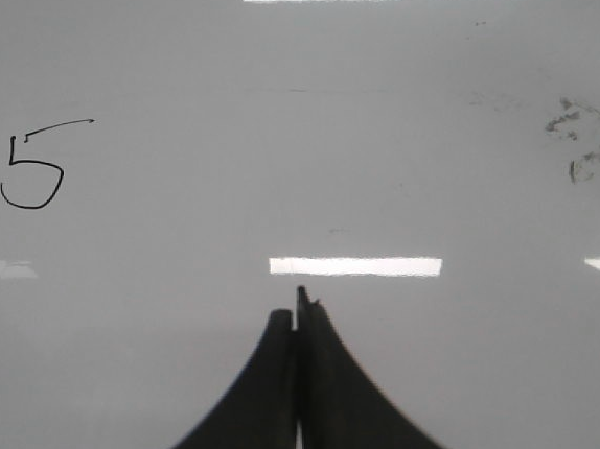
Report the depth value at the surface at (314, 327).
Roughly 4.0 in.

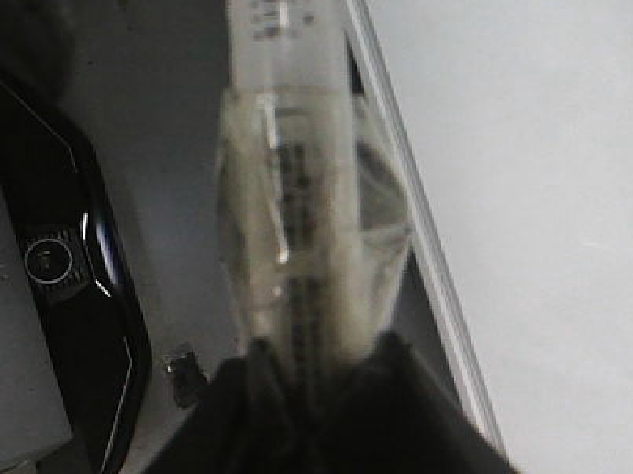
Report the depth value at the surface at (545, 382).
Roughly 14.3 in.

